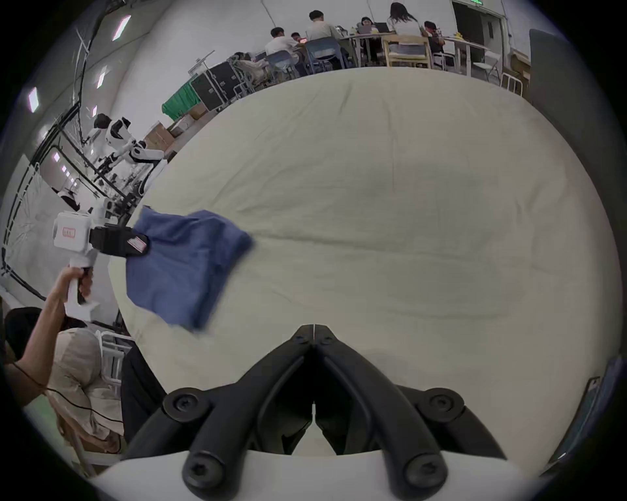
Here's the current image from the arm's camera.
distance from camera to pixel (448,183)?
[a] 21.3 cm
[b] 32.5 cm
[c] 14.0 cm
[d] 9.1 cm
a
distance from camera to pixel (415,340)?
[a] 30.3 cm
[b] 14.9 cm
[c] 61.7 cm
b
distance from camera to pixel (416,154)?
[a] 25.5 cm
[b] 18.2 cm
a
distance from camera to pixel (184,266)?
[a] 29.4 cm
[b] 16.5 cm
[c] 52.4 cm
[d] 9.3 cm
a
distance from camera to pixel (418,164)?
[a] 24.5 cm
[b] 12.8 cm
a
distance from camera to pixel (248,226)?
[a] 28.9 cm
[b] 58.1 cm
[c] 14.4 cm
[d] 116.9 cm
a
